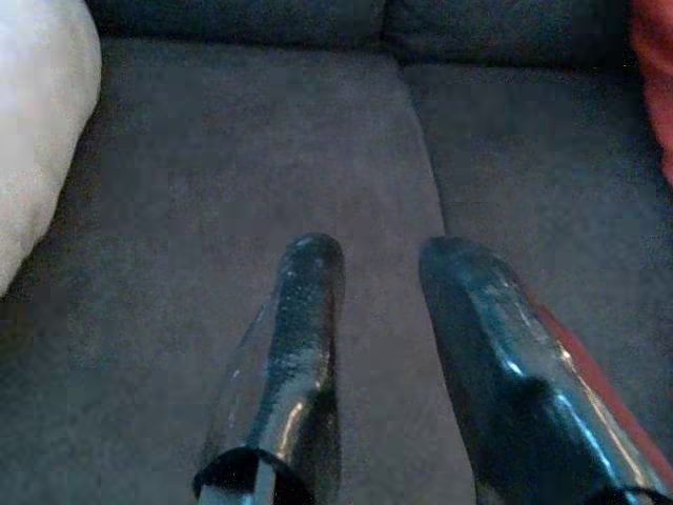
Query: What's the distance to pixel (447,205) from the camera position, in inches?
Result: 13.8
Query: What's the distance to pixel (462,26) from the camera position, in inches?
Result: 18.0
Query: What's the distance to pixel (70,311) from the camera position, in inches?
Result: 10.4
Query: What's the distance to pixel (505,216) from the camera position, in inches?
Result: 13.9
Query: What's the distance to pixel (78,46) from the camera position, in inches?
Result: 12.1
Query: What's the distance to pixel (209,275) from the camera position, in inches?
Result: 11.3
